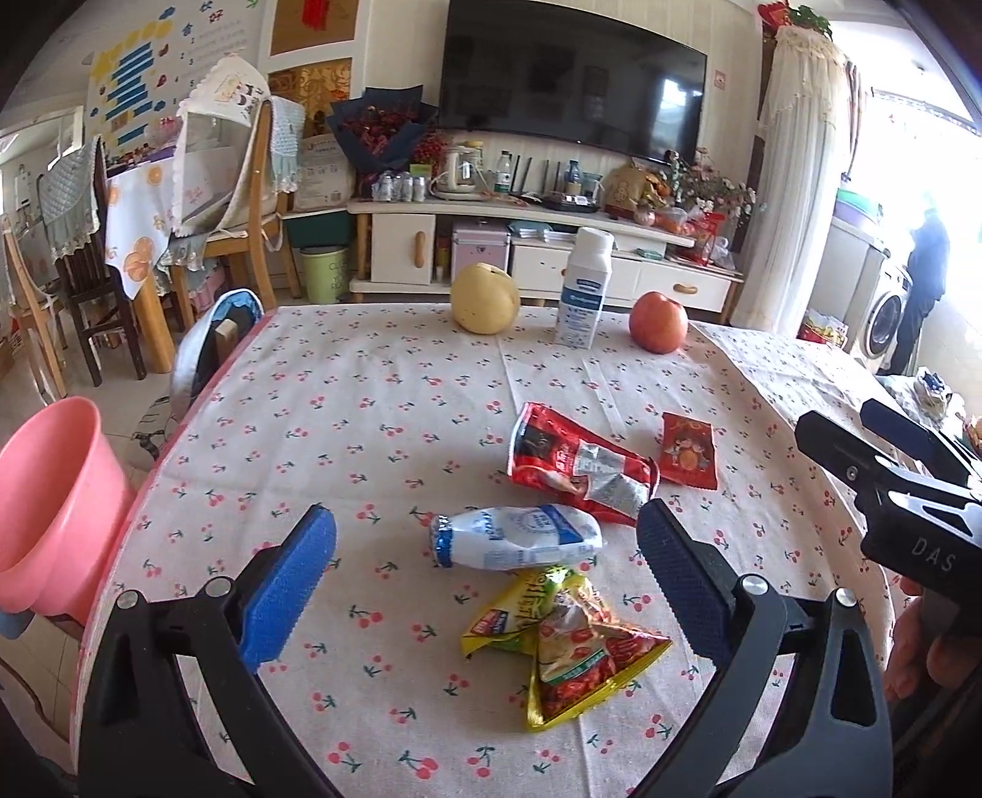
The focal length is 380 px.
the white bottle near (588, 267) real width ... 4.7 centimetres
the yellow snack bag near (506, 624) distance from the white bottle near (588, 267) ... 34.3 centimetres
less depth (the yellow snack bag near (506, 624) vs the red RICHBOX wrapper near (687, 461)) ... the yellow snack bag
